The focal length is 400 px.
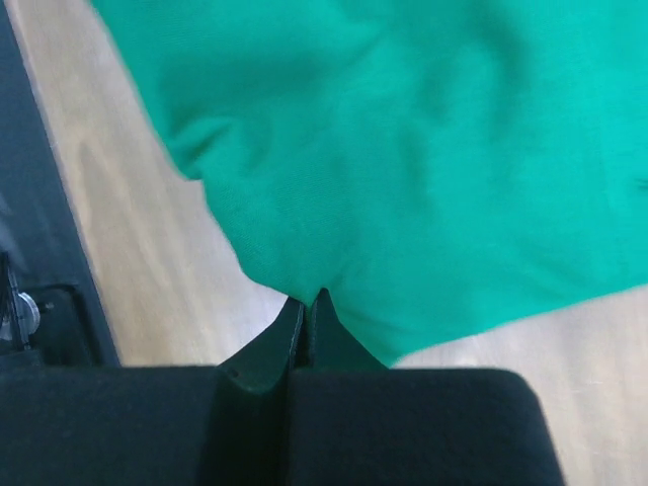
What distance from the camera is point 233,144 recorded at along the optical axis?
0.20 meters

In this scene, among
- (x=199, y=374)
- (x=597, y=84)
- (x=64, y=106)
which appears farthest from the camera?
(x=64, y=106)

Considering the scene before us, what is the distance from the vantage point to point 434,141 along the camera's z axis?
18.9cm

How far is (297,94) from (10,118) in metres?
0.15

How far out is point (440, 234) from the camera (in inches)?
7.76

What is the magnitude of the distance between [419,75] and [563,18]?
0.213 ft

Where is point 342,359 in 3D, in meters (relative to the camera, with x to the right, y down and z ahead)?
(0.003, 0.024, 0.083)

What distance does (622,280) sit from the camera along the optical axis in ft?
0.66

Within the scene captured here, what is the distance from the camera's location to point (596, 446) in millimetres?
223

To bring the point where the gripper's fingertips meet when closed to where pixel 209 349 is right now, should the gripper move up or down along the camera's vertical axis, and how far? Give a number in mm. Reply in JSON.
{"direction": "down", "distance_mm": 40}

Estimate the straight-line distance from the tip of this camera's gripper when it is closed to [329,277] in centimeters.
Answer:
5.6

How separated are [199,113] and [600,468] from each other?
0.29 metres

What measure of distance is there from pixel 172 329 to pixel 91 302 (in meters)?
0.05

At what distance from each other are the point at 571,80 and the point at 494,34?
0.133ft

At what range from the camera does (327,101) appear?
0.19m

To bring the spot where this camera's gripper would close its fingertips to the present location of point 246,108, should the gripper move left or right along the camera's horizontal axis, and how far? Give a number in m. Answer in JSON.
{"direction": "left", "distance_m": 0.034}

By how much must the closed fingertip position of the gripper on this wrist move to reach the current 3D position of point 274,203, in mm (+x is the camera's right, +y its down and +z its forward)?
(-20, -41, 51)

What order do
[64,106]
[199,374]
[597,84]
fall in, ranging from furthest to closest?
[64,106]
[597,84]
[199,374]

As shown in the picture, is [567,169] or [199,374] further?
[567,169]

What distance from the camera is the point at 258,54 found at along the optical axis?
0.615 ft

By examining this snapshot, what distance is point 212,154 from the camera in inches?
7.79

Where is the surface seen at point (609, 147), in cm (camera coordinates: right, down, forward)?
(13.3, -4.6, 18.6)

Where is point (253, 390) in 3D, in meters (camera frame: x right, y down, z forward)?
(-0.008, 0.015, 0.042)

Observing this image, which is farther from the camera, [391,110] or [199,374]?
[391,110]

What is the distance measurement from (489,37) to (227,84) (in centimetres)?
12.4

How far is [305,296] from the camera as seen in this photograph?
136 millimetres
